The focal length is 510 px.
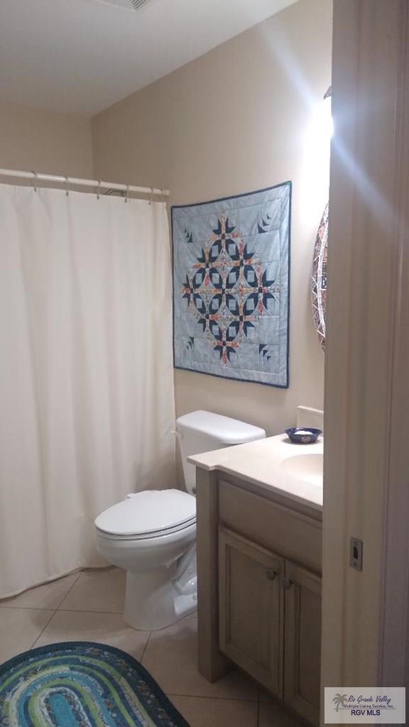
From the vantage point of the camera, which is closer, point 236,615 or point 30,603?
point 236,615

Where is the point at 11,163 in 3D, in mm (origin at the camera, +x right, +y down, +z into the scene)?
(-1040, -1075, 2768)

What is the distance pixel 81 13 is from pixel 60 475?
185cm

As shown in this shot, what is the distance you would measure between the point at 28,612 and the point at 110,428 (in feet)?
2.72

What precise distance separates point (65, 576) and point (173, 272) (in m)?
1.51

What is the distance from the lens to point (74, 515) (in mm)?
2381

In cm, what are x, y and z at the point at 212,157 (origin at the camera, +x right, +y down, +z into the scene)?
(4, -89, 222)

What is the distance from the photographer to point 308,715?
4.45 feet

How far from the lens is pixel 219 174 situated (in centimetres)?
220

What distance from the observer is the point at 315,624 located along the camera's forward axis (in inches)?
51.9

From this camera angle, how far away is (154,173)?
2.57m

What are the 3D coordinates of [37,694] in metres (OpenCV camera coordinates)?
(-0.54, 1.07, 1.66)

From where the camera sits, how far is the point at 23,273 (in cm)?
214

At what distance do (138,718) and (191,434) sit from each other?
98 centimetres

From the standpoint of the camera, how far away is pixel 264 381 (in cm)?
207

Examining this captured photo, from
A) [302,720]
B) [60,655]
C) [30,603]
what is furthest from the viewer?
[30,603]

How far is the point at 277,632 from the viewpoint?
1433 millimetres

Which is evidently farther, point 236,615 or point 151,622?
point 151,622

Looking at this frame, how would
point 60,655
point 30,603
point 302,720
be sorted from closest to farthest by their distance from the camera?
1. point 302,720
2. point 60,655
3. point 30,603

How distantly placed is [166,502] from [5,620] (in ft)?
2.59

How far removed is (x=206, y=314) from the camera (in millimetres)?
2324

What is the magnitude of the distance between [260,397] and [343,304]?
50.2 inches
